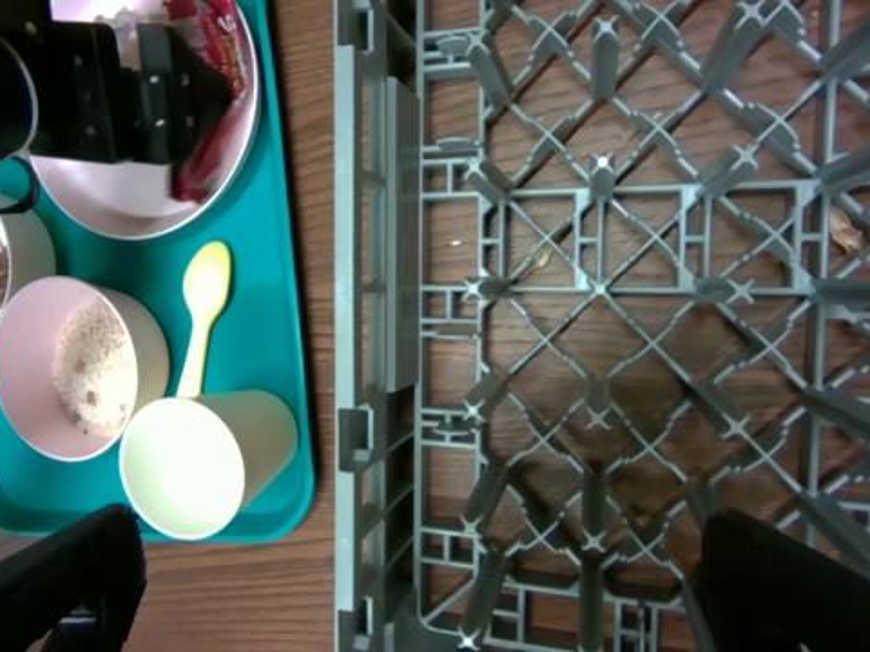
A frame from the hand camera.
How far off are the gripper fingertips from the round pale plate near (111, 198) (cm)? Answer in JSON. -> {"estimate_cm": 39.4}
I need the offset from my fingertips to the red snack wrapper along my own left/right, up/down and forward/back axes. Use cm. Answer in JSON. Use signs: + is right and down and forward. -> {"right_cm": -12.4, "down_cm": -8.7, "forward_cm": 32.8}
